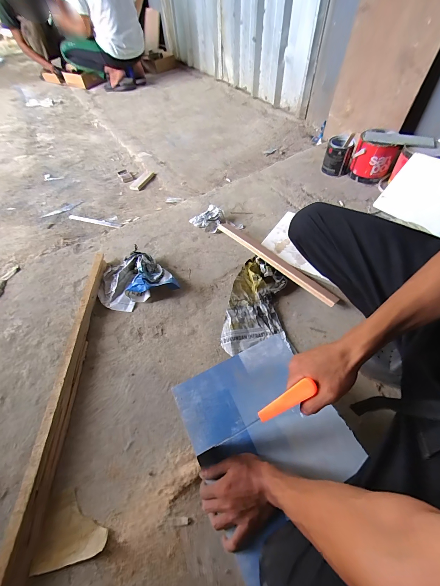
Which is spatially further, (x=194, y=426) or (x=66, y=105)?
(x=66, y=105)

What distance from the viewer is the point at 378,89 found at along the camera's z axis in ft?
3.627

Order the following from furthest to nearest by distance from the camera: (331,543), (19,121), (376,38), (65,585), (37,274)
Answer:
(19,121) > (376,38) > (37,274) > (65,585) > (331,543)

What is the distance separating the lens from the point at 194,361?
65.9cm

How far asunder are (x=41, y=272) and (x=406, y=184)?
1.345 metres

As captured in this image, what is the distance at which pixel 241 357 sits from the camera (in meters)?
0.559

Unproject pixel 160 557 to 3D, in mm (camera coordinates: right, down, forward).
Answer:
(-106, 476, 448)

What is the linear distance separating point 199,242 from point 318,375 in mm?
695

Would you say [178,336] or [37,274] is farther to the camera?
[37,274]

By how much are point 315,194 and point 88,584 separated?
52.23 inches

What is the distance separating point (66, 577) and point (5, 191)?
1.517 metres

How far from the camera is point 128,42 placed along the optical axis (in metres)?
1.797

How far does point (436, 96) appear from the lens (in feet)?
3.360

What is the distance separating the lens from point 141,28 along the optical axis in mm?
1839

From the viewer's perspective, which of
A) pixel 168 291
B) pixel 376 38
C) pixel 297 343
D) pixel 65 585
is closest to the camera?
pixel 65 585

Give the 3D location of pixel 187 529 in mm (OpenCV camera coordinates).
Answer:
(-61, 443, 468)

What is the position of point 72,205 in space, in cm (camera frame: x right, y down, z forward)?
(-68.6, -40.7, 115.7)

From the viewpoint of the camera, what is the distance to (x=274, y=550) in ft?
1.052

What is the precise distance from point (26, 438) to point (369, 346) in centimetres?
73.6

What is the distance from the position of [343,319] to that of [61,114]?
7.090ft

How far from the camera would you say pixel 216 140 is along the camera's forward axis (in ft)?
5.104

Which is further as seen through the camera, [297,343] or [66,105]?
[66,105]

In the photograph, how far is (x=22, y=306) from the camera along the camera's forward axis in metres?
0.787
